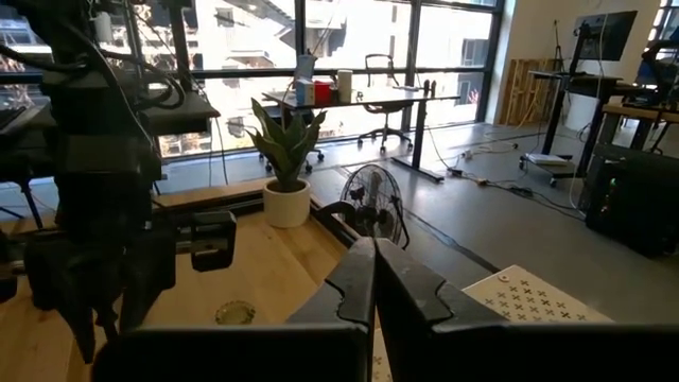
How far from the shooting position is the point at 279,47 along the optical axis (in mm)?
3575

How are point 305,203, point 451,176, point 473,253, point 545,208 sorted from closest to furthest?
point 305,203
point 473,253
point 545,208
point 451,176

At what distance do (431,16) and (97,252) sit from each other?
501.0 cm

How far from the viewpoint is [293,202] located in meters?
0.67

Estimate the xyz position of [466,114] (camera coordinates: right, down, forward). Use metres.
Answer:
(1.853, -1.191, 5.319)

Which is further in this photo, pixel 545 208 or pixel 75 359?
pixel 545 208

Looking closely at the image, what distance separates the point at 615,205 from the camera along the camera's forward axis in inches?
93.07

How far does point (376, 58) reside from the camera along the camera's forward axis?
4.24 m

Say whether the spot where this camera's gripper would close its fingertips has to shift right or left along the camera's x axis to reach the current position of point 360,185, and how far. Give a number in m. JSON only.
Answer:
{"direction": "right", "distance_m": 0.062}

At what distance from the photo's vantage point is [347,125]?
425.2cm

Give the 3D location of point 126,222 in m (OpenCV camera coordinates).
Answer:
(-0.163, 0.023, 0.253)

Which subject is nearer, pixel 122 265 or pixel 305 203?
pixel 122 265

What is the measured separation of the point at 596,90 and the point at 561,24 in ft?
10.68

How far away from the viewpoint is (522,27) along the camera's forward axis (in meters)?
4.97

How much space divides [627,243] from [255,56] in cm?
353.9

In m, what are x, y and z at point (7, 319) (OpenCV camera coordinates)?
(-0.439, 0.167, 0.441)

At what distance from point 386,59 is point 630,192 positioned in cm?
298.9

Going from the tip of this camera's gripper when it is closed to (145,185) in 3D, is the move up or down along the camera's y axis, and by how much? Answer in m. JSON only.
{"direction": "up", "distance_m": 0.023}

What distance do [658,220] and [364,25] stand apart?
131.74 inches

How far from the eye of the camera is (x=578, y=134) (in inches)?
167.86

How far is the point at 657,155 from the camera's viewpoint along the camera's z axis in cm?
228.9

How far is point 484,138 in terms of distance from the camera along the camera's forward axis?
4647 millimetres

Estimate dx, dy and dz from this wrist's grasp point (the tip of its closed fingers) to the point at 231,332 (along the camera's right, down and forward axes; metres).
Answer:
(-0.022, -0.004, -0.075)

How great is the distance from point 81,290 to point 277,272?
0.35 m

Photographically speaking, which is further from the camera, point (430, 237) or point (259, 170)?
point (259, 170)

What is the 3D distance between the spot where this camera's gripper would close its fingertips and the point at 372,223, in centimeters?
175.6

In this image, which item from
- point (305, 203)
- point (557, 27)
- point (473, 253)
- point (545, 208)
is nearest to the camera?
point (305, 203)
